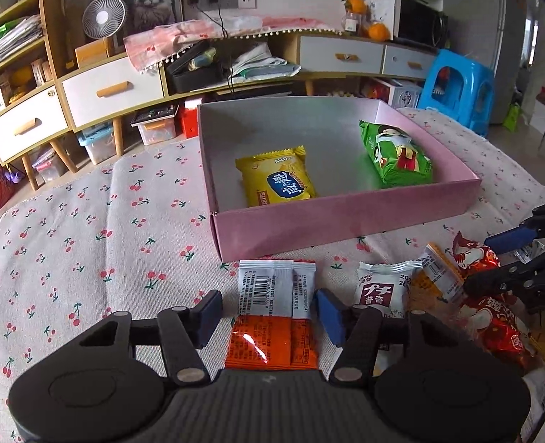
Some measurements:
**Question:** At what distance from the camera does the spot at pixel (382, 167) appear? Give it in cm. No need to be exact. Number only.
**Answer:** 24

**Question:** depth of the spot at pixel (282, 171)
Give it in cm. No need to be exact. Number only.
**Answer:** 21

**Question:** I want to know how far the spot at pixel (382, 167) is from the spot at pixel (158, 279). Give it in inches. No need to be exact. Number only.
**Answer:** 9

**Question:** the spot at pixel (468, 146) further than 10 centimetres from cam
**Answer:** yes

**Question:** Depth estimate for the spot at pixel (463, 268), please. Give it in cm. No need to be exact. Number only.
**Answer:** 16

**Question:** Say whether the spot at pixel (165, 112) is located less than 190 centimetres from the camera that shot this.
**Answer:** yes

